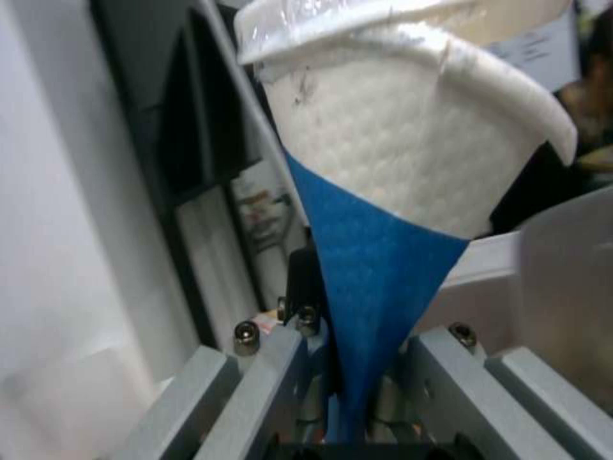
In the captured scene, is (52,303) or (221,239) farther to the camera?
(221,239)

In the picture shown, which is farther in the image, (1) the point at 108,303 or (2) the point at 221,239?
(2) the point at 221,239

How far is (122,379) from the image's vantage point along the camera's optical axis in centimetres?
72.2

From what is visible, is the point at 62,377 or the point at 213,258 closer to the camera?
the point at 62,377

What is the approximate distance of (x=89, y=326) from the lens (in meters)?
0.745

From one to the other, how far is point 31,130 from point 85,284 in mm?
276

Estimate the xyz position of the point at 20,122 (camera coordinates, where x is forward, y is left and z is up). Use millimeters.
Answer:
(669, 625, 177)

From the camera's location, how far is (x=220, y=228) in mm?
1093

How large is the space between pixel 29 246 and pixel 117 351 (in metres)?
0.284

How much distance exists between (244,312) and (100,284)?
0.522 meters

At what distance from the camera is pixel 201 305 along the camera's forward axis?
0.865 metres

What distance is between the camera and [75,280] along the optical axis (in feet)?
2.380

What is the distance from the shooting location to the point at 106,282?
2.358ft

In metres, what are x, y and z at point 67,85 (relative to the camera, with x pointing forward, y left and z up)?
(0.685, 0.535, 0.242)

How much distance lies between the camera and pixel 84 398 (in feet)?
2.562

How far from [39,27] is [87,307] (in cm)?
46.9

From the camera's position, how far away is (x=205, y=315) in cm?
87.2

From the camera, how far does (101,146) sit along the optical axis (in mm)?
740

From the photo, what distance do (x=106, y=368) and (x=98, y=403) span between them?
0.090 meters

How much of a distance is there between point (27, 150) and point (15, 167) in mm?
43

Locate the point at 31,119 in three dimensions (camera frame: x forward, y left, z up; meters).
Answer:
(0.665, 0.596, 0.181)
